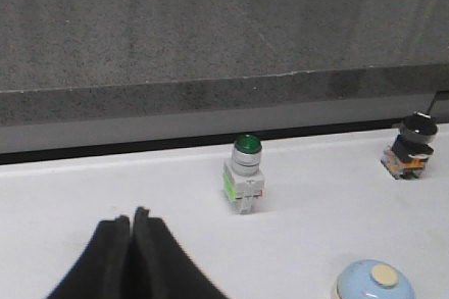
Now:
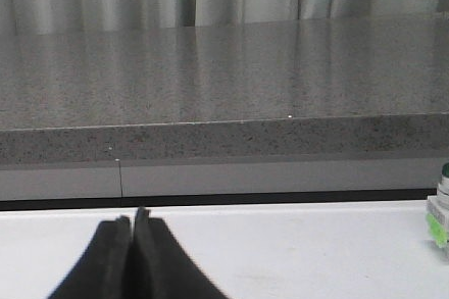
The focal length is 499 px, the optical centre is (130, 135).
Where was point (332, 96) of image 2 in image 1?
[155, 52]
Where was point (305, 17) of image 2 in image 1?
out of view
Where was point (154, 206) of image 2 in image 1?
out of view
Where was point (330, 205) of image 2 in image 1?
[150, 155]
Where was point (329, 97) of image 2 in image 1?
[152, 53]
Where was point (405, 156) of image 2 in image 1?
[212, 112]
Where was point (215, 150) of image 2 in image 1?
[45, 115]
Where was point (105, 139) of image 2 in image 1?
out of view
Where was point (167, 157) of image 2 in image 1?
out of view
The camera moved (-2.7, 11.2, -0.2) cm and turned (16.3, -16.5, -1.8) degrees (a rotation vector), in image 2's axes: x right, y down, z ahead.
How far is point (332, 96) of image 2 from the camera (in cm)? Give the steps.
Match in image 1: (155, 52)
Lens distortion: small
Corrected for the turn = (155, 52) rotated by (-16.3, 16.5, 1.8) degrees = (306, 199)
Disparity in y = 199 - 96 = 103 px
Pixels from centre = 199 - 135 = 64 px
Depth = (focal length * move down - pixels from centre * move ahead) / disparity = (499 * 11.2 - 64 * (-0.2)) / 103 = (5588.8 - (-12.8)) / 103 = 5601.6 / 103 = 54.4 cm
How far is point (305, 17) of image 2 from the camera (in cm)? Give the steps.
Match in image 1: out of view, so can't triangulate
Depth by eye: about 105.1 cm
